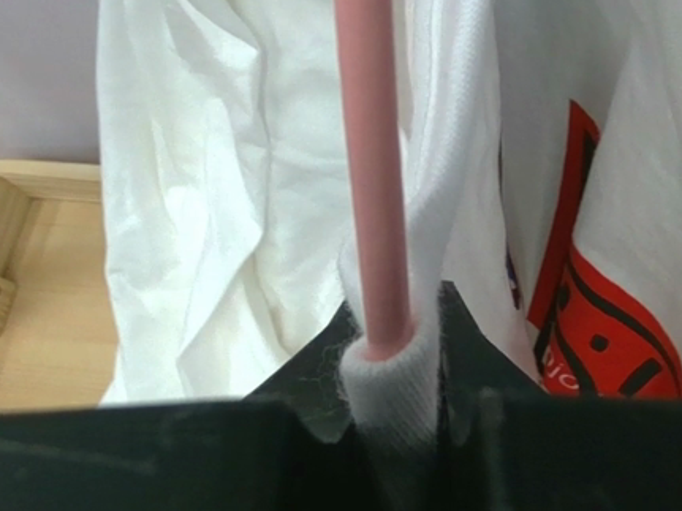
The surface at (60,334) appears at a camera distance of 0.59 m.
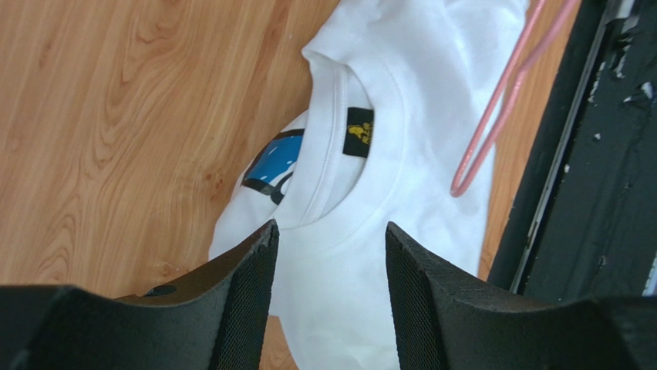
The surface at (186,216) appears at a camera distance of 0.30 m.
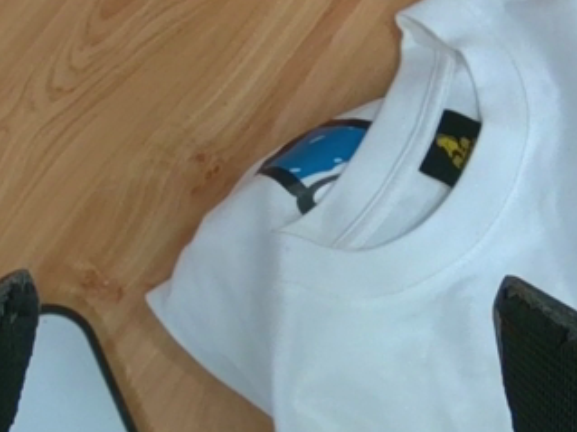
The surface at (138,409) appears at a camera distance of 0.43 m.
